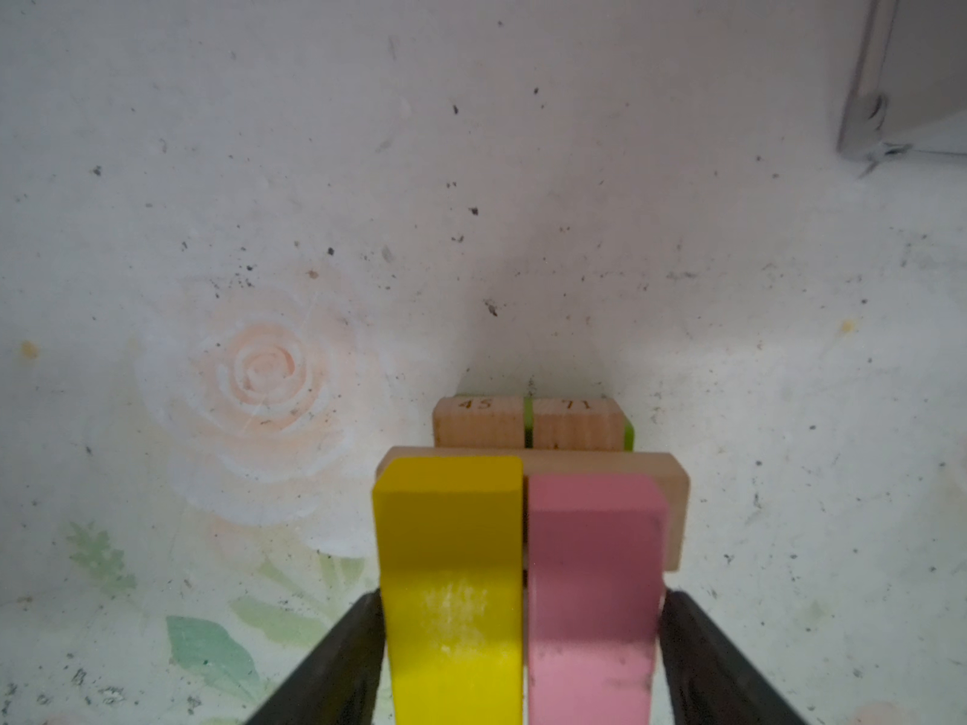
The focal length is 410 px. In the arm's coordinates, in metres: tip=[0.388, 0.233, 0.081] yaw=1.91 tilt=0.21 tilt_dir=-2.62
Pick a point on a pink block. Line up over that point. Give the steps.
Pink block: pixel (592, 577)
Where the gripper would land: (518, 615)
Offset right in the picture: about 0.016 m
Offset up in the picture: about 0.015 m
Picture right, in the arm's axes = (cos(yaw), sin(yaw)) = (cos(1.91), sin(1.91)) = (-0.333, 0.943)
Picture up, in the arm's axes = (-sin(yaw), cos(yaw)) = (-0.943, -0.333)
Move = offset right * picture right + offset up * picture up = 0.016 * (-0.333, 0.943) + 0.015 * (-0.943, -0.333) = (-0.019, 0.010) m
Target = tip + move = (0.388, 0.233) + (-0.019, 0.010) = (0.369, 0.243) m
Distance to move = sqrt((-0.019)^2 + 0.010^2) = 0.021 m
Lined up to begin with (within 0.02 m)? 0.021 >= 0.02, so no
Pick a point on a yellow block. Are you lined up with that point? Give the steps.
Yellow block: pixel (450, 565)
Where the gripper would land: (518, 615)
Offset right in the picture: about -0.013 m
Offset up in the picture: about 0.018 m
Picture right, in the arm's axes = (cos(yaw), sin(yaw)) = (cos(1.91), sin(1.91)) = (-0.333, 0.943)
Picture up, in the arm's axes = (-sin(yaw), cos(yaw)) = (-0.943, -0.333)
Move = offset right * picture right + offset up * picture up = -0.013 * (-0.333, 0.943) + 0.018 * (-0.943, -0.333) = (-0.013, -0.018) m
Target = tip + move = (0.388, 0.233) + (-0.013, -0.018) = (0.375, 0.215) m
Distance to move = sqrt((-0.013)^2 + (-0.018)^2) = 0.022 m
Lined up (within 0.02 m)? 0.022 >= 0.02, so no
